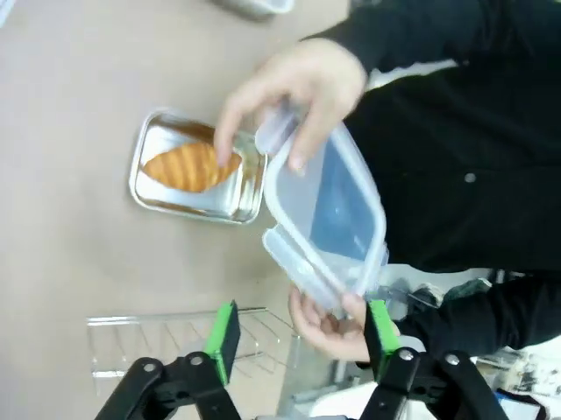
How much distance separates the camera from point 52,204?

34.1 centimetres

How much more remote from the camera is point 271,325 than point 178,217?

10.2 centimetres

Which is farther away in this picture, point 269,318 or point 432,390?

Point 269,318

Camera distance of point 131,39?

37.5 centimetres

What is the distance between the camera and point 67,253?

35.7 centimetres

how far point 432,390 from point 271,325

48.6 centimetres

